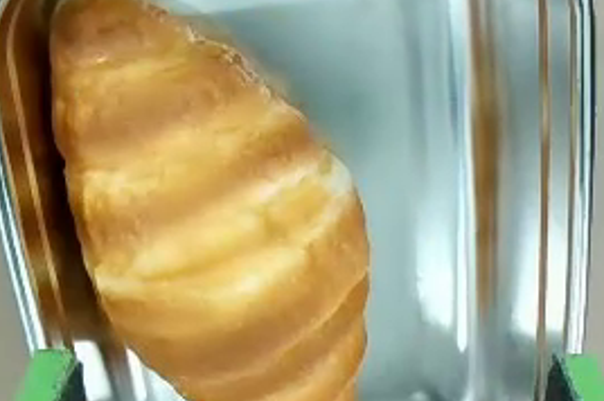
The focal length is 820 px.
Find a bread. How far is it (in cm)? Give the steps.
Pixel: (210, 226)
Edge pixels: (84, 259), (359, 198)
Apparent size = sqrt((359 - 84)^2 + (259 - 198)^2) = 282 px
True size ≈ 6.6 cm
Distance = focal length * true size / apparent size = 820 * 6.6 / 282 = 19.2 cm
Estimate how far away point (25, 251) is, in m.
0.161
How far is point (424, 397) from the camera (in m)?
0.251
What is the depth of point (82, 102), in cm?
17.7
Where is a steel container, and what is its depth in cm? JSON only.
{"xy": [562, 170], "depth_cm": 18.2}
